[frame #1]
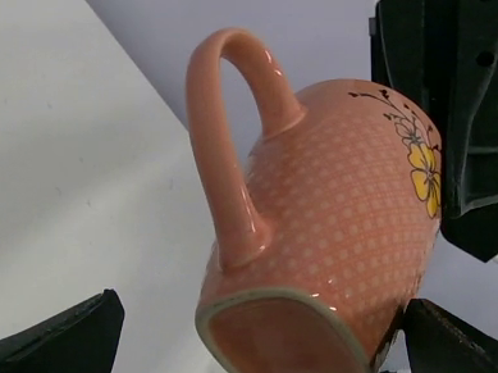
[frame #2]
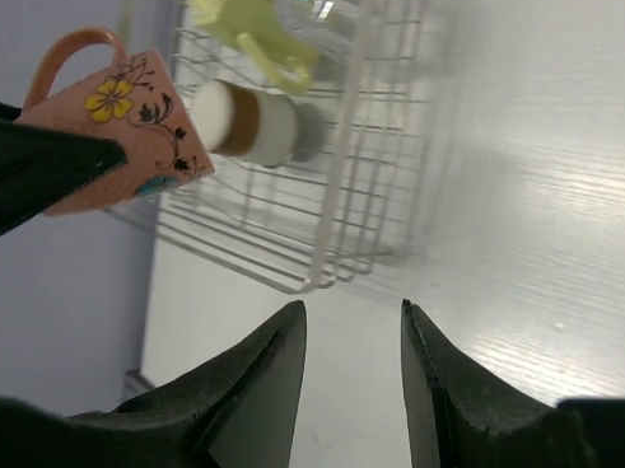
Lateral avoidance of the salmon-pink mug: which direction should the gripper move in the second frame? right
